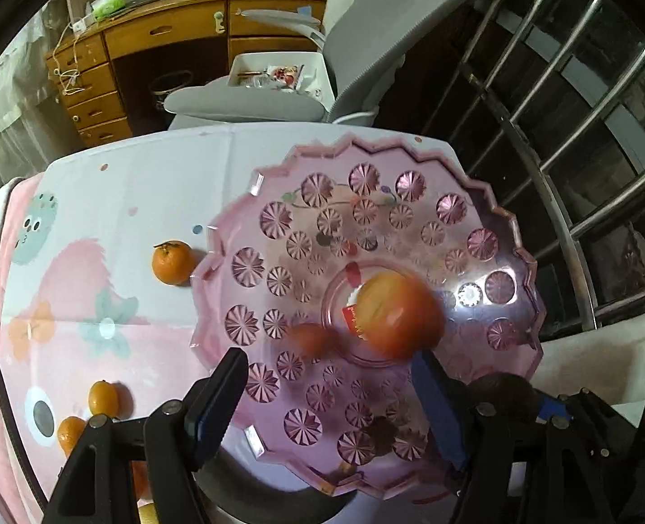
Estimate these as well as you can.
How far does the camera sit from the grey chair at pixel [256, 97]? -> 13.1 inches
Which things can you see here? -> Pink dish, orange fruits, printed tablecloth, grey chair, white tray, wooden desk, metal bars, black gripper
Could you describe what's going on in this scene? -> A robot gripper reaches over a table covered with a cartoon-patterned cloth, where a translucent pink dish holds a large round orange-red fruit. Several small orange fruits lie on the cloth around the dish. Behind the table are a grey chair and a wooden desk with drawers.
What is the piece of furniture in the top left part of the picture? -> It is a wooden desk with drawers.
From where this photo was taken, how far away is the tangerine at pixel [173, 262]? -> 8.3 inches
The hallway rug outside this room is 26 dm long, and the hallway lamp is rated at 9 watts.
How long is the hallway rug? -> 26 dm
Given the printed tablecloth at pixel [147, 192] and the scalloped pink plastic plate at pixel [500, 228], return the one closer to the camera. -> the scalloped pink plastic plate
